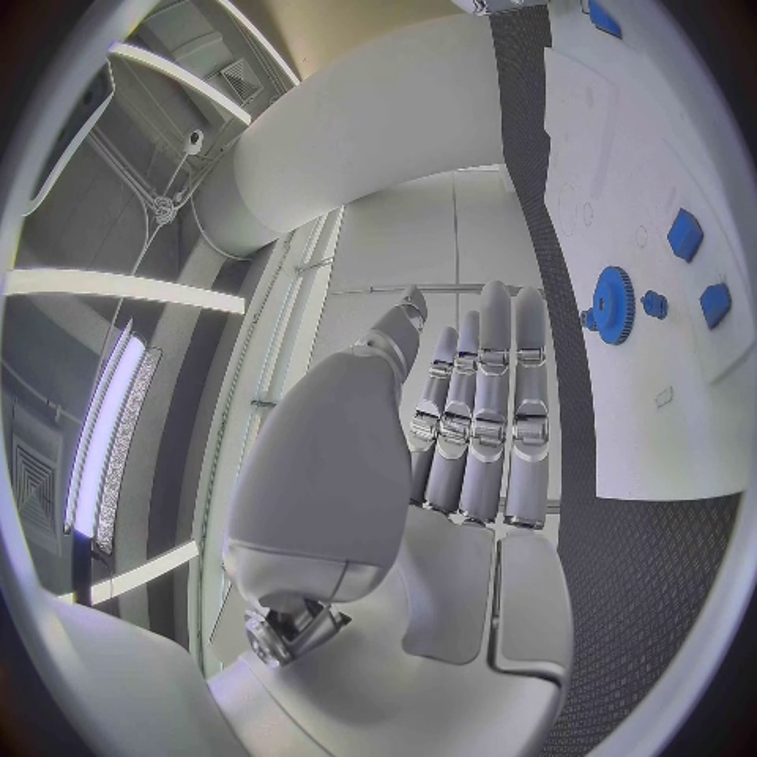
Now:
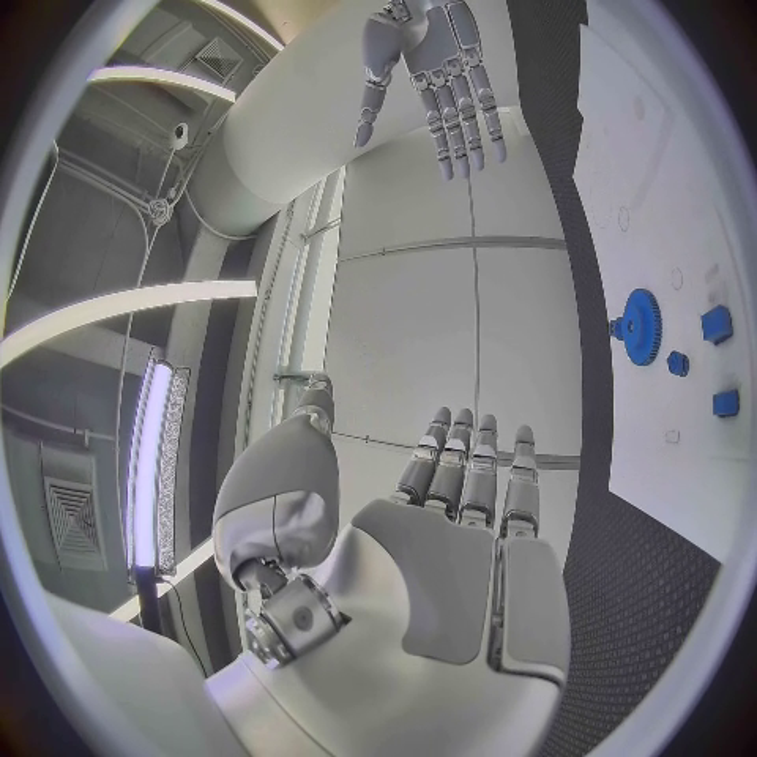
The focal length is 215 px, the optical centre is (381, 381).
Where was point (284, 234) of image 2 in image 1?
[279, 263]
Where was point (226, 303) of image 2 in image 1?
[214, 315]
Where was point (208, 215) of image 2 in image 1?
[209, 228]
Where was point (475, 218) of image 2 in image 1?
[459, 266]
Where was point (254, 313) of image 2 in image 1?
[240, 333]
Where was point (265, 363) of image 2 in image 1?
[245, 386]
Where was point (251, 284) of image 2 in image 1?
[241, 301]
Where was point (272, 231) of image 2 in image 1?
[267, 258]
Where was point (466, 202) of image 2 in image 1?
[452, 251]
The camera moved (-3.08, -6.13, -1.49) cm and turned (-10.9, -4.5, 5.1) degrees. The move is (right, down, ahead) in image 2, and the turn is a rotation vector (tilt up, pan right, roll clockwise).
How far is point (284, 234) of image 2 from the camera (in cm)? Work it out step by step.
Match in image 1: (279, 263)
Lens distortion: too large to triangulate
Depth by eye ≈ 171.7 cm
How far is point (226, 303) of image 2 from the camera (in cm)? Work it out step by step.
Match in image 1: (214, 315)
Lens distortion: too large to triangulate
Depth by eye ≈ 145.2 cm
